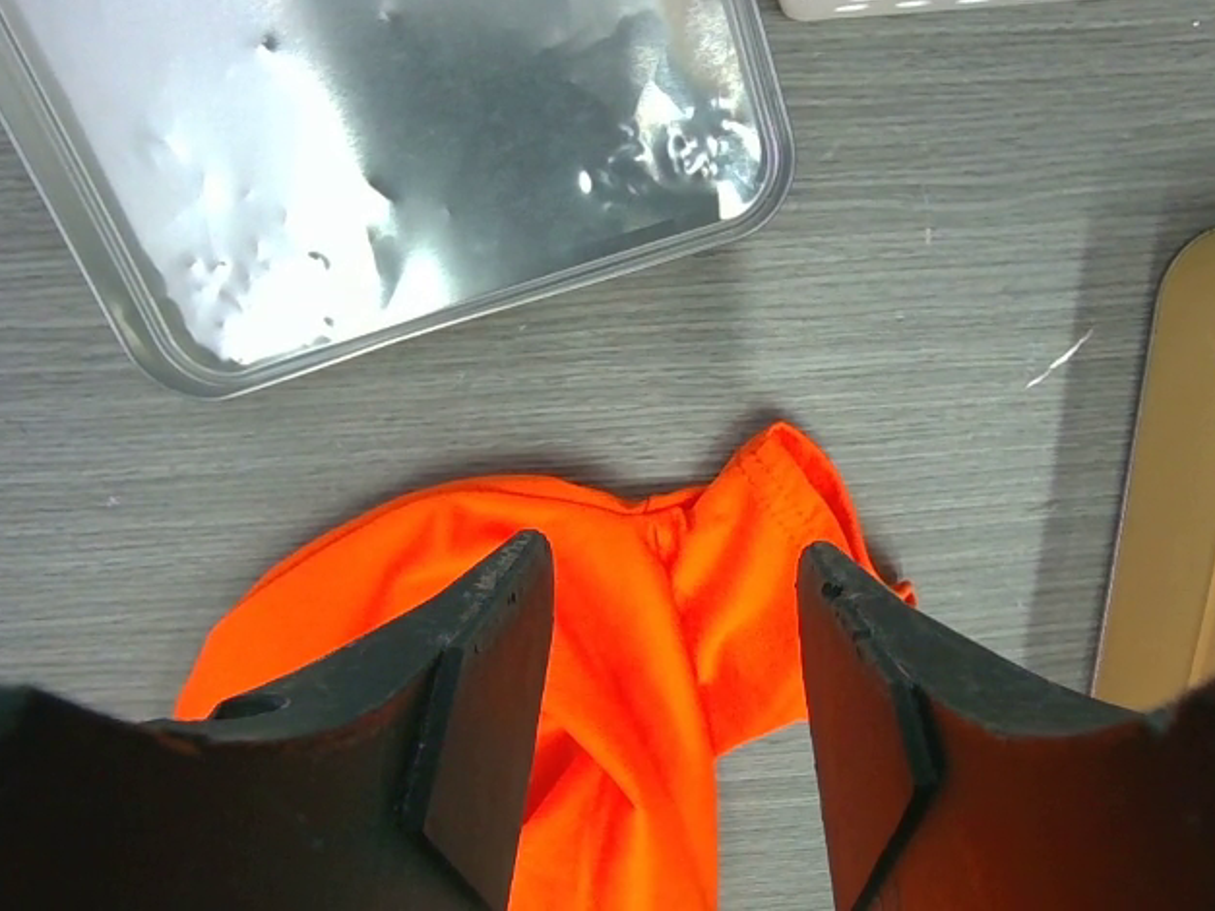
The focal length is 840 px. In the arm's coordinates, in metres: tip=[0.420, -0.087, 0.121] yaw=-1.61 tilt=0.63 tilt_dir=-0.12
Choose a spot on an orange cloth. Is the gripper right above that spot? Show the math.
Orange cloth: at (671, 683)
Spot straight below the gripper: (657, 427)
Offset right in the image ≈ 0.003 m
Offset up in the image ≈ -0.073 m
Image right, in the arm's axes = (cos(yaw), sin(yaw)) = (cos(-1.61), sin(-1.61)) = (-0.039, -0.999)
Image up, in the arm's axes = (-sin(yaw), cos(yaw)) = (0.999, -0.039)
Move = offset right × image right + offset up × image up = 0.003 × (-0.039, -0.999) + (-0.073) × (0.999, -0.039) = (-0.073, 0.000) m
New position = tip + move = (0.420, -0.087) + (-0.073, 0.000) = (0.347, -0.087) m
Distance to move = √((-0.073)² + 0.000²) = 0.073 m
Lined up (within 0.02 m)? 0.073 ≥ 0.02, so no
